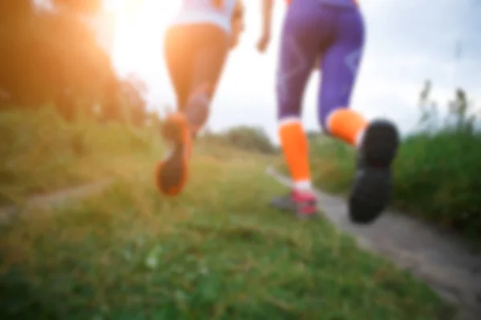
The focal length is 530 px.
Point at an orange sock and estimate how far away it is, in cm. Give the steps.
Pixel: (296, 152)
Endpoints: (289, 120), (304, 189)
Span in the image = √((304 - 289)² + (189 - 120)²) = 71 px
True span ≈ 29.0 cm
Depth = focal length × true span / span in the image = 530 × 29.0 / 71 = 216.5 cm
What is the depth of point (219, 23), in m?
2.184
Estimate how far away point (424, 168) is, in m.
2.420
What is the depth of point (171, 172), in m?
1.993
